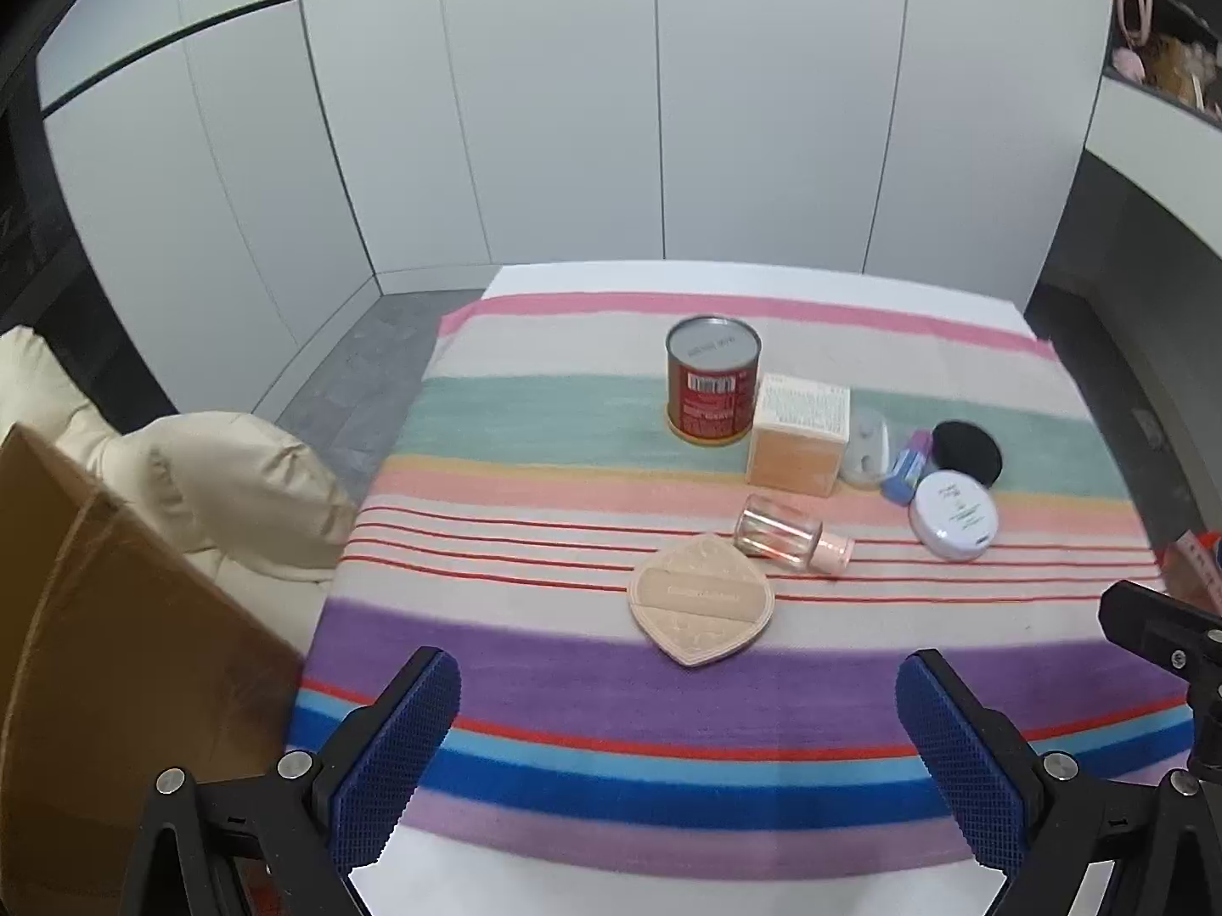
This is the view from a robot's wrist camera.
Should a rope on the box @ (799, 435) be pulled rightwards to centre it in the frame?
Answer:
No.
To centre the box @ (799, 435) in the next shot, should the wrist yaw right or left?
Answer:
Right.
